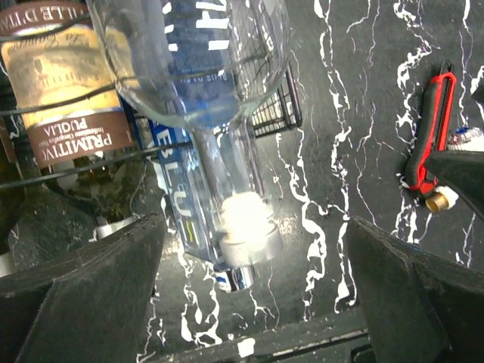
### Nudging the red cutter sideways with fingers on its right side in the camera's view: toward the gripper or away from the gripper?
toward the gripper

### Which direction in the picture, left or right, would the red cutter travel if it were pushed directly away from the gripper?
right

